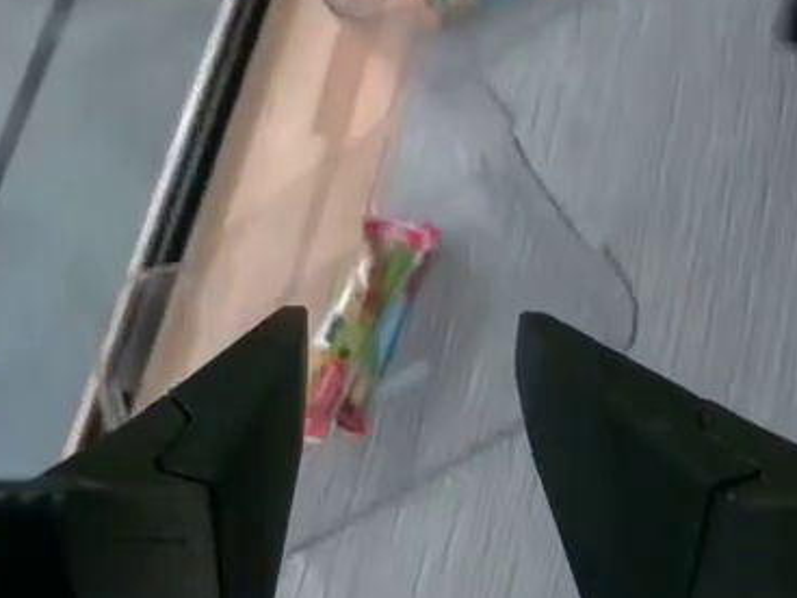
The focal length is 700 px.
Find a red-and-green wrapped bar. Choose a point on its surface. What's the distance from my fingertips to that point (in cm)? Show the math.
Where the fingertips would meet: at (425, 347), depth ≈ 11.0 cm
Red-and-green wrapped bar: at (360, 326), depth ≈ 39.6 cm
Ahead = object depth - fingertip depth = 39.6 - 11.0 = 28.6 cm
Right of the fingertips ≈ -1.0 cm
Down from the fingertips ≈ 3.8 cm
Distance = sqrt(ahead^2 + right^2 + down^2) = sqrt(28.6^2 + (-1.0)^2 + 3.8^2) = 28.9 cm
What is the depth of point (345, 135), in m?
0.483
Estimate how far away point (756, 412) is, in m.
0.347
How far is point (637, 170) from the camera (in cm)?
40.4
